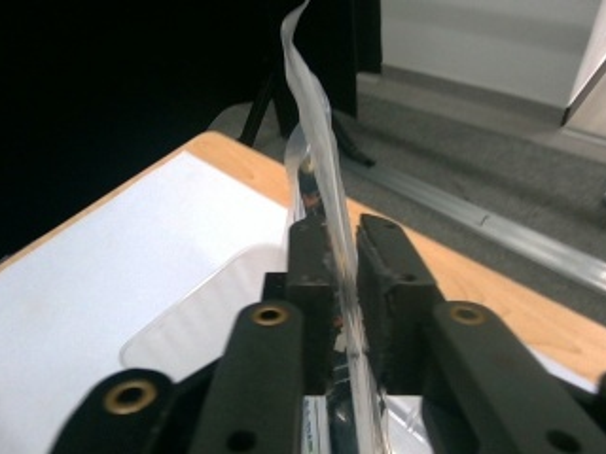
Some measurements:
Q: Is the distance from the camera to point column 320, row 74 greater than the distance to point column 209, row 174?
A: yes
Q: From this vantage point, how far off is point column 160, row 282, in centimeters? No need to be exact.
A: ~40 centimeters
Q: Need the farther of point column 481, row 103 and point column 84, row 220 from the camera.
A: point column 481, row 103
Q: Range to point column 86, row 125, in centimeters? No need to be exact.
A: ~103 centimeters
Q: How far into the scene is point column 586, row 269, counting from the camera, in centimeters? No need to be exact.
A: ~106 centimeters
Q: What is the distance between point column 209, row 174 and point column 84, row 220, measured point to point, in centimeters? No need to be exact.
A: ~15 centimeters
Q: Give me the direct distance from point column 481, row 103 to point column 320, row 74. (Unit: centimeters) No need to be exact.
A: ~68 centimeters
